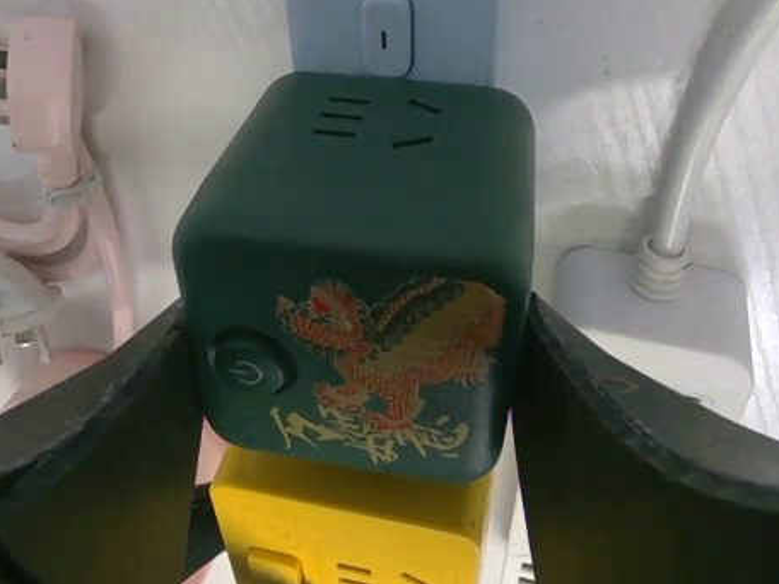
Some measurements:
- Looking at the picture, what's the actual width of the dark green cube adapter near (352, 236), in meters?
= 0.054
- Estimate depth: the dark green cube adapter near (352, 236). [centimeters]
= 10.8
